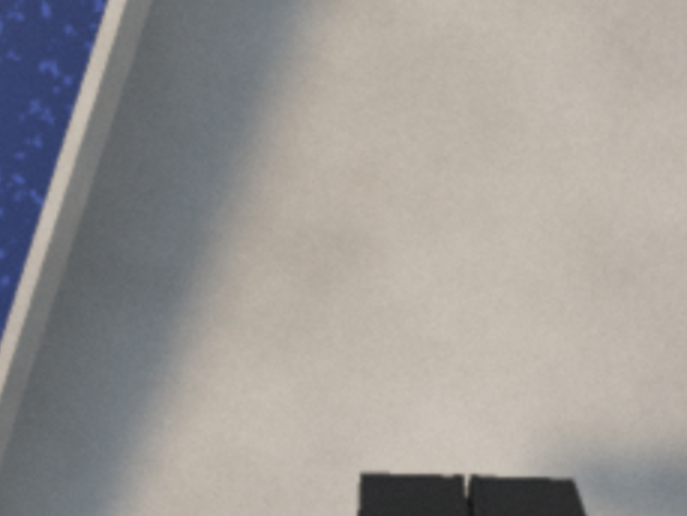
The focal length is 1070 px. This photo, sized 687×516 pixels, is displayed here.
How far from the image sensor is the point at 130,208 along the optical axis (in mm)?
170

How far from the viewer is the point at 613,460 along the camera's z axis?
0.181 m

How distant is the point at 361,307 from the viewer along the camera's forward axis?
174 millimetres

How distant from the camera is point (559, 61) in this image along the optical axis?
0.533ft

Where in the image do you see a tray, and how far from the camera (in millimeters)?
(559,232), 170 millimeters

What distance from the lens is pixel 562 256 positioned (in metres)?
0.171

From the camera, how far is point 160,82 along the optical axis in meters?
0.164

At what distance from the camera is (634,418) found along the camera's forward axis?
0.179 metres

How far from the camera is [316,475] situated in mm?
182
